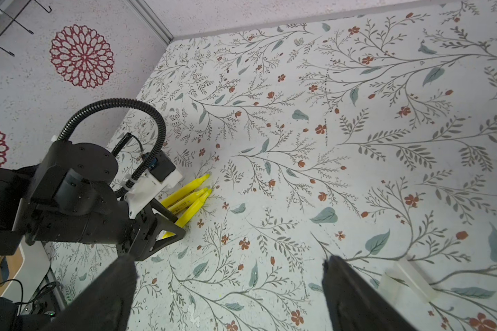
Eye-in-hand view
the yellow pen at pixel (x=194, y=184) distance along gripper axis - 29 cm.
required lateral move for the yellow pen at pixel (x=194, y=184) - Left.
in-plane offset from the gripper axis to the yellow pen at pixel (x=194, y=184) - 7 cm left, 18 cm down.
